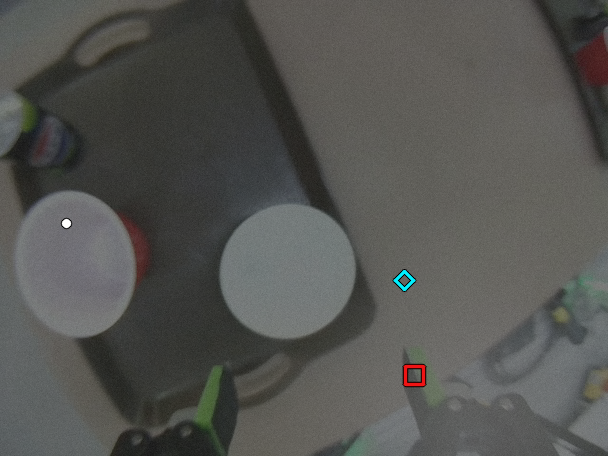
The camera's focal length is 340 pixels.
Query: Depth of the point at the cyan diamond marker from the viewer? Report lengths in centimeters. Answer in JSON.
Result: {"result_cm": 36.8}
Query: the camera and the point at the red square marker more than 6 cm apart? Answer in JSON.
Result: {"result": true}
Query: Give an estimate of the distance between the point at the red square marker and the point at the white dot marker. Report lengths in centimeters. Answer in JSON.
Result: {"result_cm": 27.6}
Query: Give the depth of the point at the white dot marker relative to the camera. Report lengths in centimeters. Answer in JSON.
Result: {"result_cm": 24.3}
